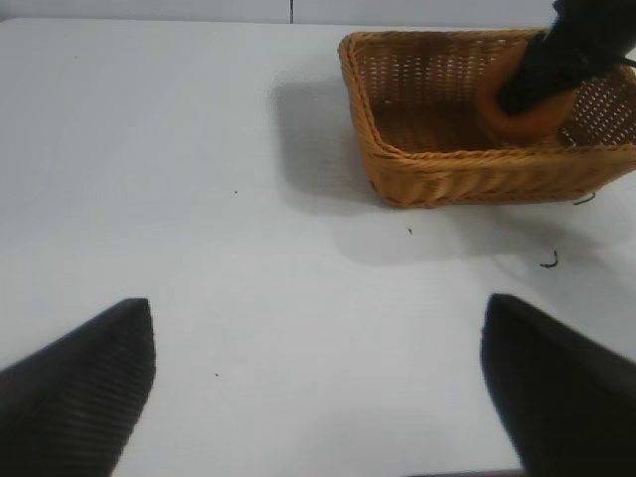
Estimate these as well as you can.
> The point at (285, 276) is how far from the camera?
419 millimeters
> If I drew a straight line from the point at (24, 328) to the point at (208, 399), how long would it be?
147 millimeters
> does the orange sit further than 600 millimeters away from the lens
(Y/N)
N
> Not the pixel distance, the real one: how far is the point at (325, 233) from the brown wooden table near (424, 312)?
This image doesn't seem to have a brown wooden table in it.
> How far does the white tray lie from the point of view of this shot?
I don't see a white tray.
